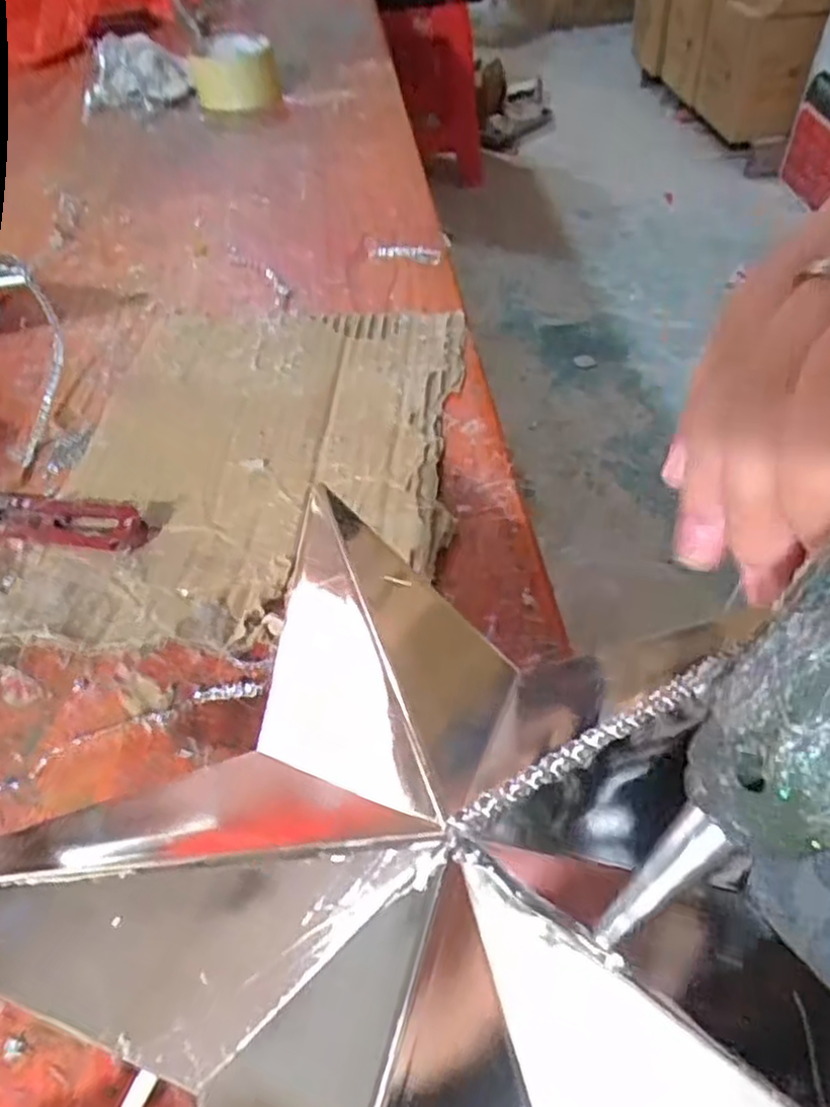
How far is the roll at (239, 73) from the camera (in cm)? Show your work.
Edge pixels: (187, 72), (277, 72)
Physical span: about 8.7 cm
Span in pixels = 277 - 187 = 90 px
Focal length: about 750 px
Depth = focal length * physical span / span in pixels = 750 * 8.7 / 90 = 72.5 cm
